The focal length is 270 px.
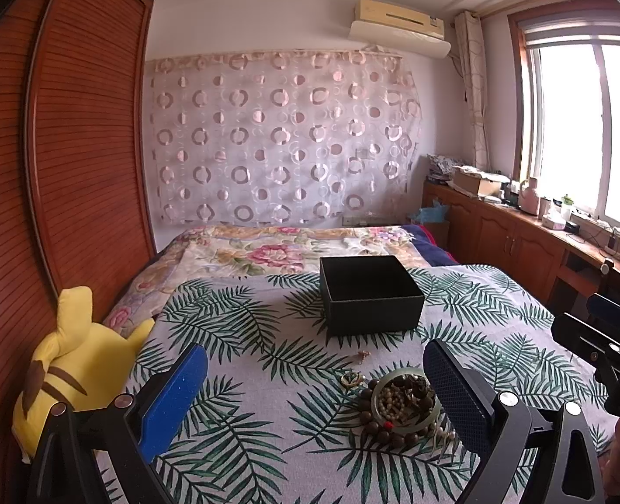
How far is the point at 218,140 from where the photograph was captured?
6.346 feet

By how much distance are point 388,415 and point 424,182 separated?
93.47 inches

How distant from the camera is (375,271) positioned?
43.5 cm

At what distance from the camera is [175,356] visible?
0.299 m

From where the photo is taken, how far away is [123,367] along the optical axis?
0.442 meters

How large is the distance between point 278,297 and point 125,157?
1.068m

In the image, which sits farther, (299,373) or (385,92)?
(385,92)

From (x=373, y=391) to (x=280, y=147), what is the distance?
80.97 inches

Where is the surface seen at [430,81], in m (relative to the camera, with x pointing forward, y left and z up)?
(1.889, -1.061, 1.550)

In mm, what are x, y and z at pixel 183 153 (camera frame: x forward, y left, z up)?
(1926, 1035, 816)

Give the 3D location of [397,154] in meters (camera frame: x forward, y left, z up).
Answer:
(2.109, -0.743, 0.841)

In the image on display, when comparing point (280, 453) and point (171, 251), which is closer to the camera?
point (280, 453)

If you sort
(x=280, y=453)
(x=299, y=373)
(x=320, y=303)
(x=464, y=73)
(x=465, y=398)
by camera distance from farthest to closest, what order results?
1. (x=464, y=73)
2. (x=320, y=303)
3. (x=299, y=373)
4. (x=280, y=453)
5. (x=465, y=398)

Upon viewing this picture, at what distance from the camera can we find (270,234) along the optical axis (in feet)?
4.923

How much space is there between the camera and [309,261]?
1.208m

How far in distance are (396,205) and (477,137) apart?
38.09 inches

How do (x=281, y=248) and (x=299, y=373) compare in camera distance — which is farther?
(x=281, y=248)

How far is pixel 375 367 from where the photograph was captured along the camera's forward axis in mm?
287

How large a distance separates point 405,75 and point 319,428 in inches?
97.88

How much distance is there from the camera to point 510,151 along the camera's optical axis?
61.58 inches

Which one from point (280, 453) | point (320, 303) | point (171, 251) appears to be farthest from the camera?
point (171, 251)

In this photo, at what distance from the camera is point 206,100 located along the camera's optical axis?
1.785m

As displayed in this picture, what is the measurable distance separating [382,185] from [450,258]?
3.698 feet
